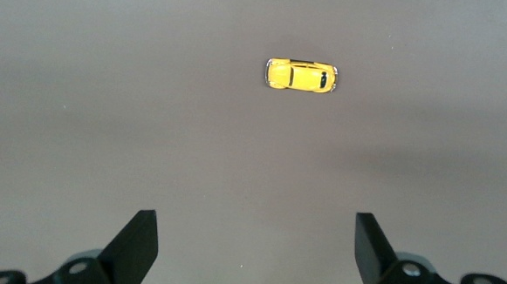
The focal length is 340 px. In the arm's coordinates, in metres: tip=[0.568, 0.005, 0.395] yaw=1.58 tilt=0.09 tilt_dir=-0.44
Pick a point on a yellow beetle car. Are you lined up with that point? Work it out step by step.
Yellow beetle car: pixel (285, 73)
Going straight down, the gripper lands at: (281, 88)
Error right in the image ≈ 0.008 m
Error up in the image ≈ 0.025 m
Image right, in the arm's axes = (cos(yaw), sin(yaw)) = (cos(1.58), sin(1.58)) = (-0.009, 1.000)
Image up, in the arm's axes = (-sin(yaw), cos(yaw)) = (-1.000, -0.009)
Move = error right * image right + error up * image up = 0.008 * (-0.009, 1.000) + 0.025 * (-1.000, -0.009) = (-0.025, 0.008) m
Target = tip + move = (0.568, 0.005) + (-0.025, 0.008) = (0.543, 0.013) m
Length of the move = sqrt((-0.025)^2 + 0.008^2) = 0.026 m
Lined up (within 0.02 m)? 0.026 >= 0.02, so no
